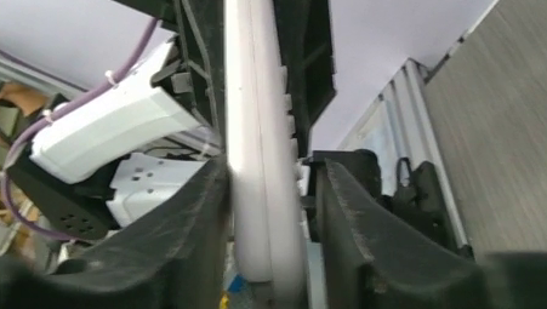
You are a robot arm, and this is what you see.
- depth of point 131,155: 52 centimeters
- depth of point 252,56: 15 centimeters
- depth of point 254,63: 15 centimeters
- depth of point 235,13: 17 centimeters
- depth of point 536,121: 47 centimeters
